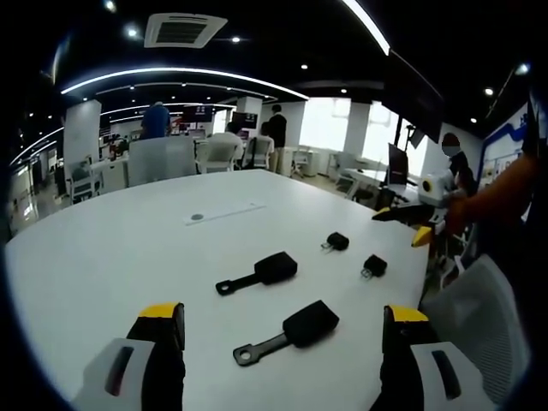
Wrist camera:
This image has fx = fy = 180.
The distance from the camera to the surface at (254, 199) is 707 millimetres.
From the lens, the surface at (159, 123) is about 1887 millimetres away.
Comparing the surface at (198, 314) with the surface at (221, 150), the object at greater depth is the surface at (221, 150).
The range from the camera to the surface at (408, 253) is 466 millimetres.
